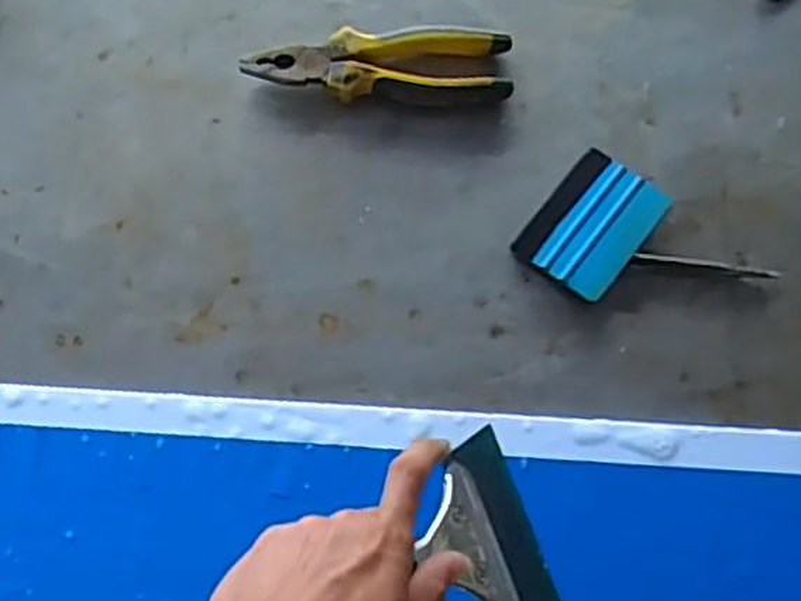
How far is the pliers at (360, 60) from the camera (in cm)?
63.5
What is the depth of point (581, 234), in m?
0.61
